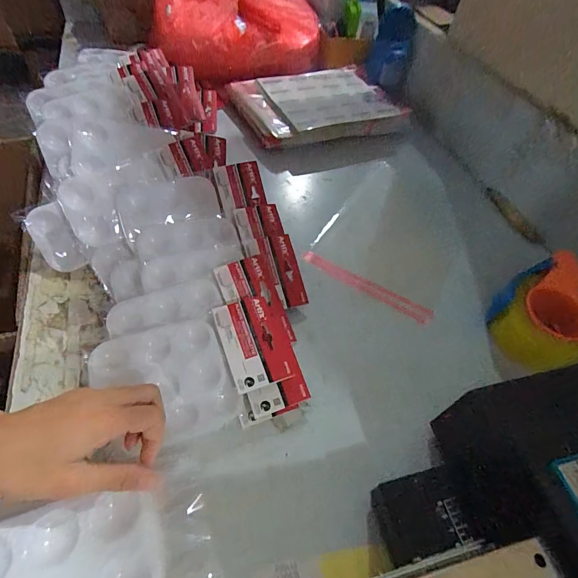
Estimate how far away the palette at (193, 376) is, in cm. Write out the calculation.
Edges: (89, 384), (290, 324)
Real size ≈ 21.8 cm
Apparent size = √((290 - 89)² + (384 - 324)²) = 210 px
Focal length ≈ 360 px
Distance = focal length × real size / apparent size = 360 × 21.8 / 210 = 37.4 cm
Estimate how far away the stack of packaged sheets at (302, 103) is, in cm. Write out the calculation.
Edges: (220, 92), (408, 123)
Real size ≈ 40.1 cm
Apparent size = √((408 - 220)² + (123 - 92)²) = 191 px
Distance = focal length × real size / apparent size = 360 × 40.1 / 191 = 75.6 cm
